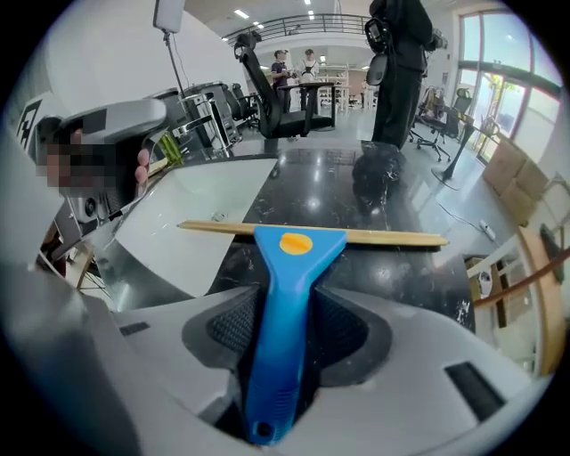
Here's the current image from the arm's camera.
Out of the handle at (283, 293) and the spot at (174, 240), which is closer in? the handle at (283, 293)
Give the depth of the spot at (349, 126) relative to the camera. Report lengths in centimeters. I'd estimate 222.3cm.
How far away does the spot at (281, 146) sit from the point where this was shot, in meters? Its depth is about 0.319m.
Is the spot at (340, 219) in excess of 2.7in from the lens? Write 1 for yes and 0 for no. 1
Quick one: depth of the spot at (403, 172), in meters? Its depth is about 0.200m.
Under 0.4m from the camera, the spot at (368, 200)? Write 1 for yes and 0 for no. 1
